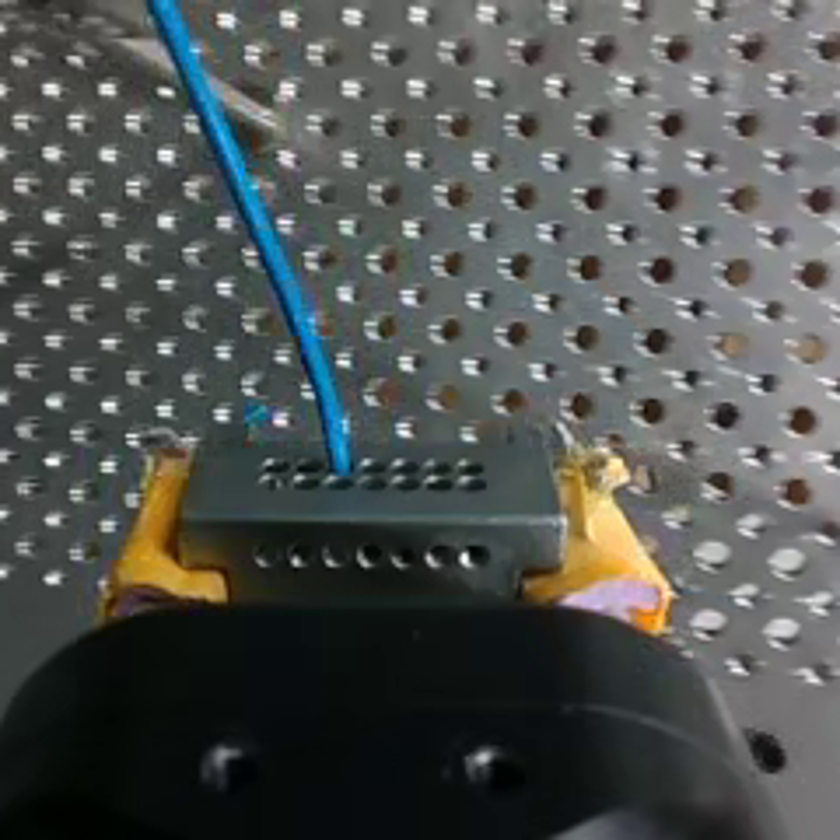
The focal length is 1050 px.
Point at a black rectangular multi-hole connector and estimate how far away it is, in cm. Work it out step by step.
Position in the image: (435, 523)
Endpoints: (183, 524), (561, 516)
Span in the image = sqrt((561 - 183)**2 + (524 - 516)**2) = 378 px
True span ~ 4.2 cm
Depth = focal length * true span / span in the image = 1050 * 4.2 / 378 = 11.7 cm
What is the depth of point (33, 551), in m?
0.377
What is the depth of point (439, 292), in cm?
32.9
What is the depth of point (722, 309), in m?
0.308
